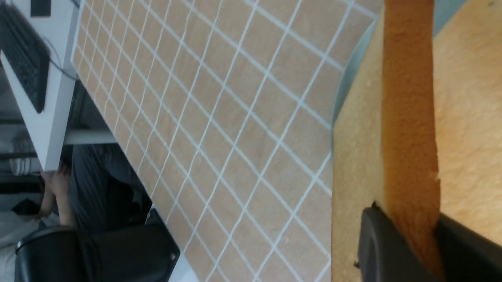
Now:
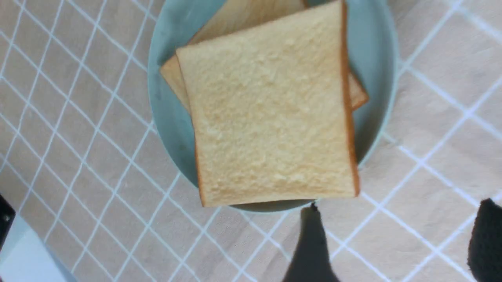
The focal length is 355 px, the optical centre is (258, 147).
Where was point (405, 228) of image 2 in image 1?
out of view
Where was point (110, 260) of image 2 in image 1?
out of view
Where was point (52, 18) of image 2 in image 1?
[225, 69]
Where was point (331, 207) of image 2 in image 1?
out of view
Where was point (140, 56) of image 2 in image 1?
[311, 102]
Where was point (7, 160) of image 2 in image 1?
[177, 201]
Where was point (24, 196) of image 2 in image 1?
[188, 239]
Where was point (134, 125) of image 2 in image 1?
[299, 176]
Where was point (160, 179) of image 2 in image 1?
[326, 239]
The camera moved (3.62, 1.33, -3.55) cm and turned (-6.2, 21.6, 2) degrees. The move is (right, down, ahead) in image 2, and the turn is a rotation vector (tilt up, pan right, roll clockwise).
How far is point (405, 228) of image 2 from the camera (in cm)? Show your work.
Same point in image 1: out of view, so can't triangulate
Depth ≈ 24.6 cm
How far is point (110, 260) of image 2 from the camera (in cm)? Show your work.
Same point in image 1: out of view, so can't triangulate
Depth ≈ 37.0 cm
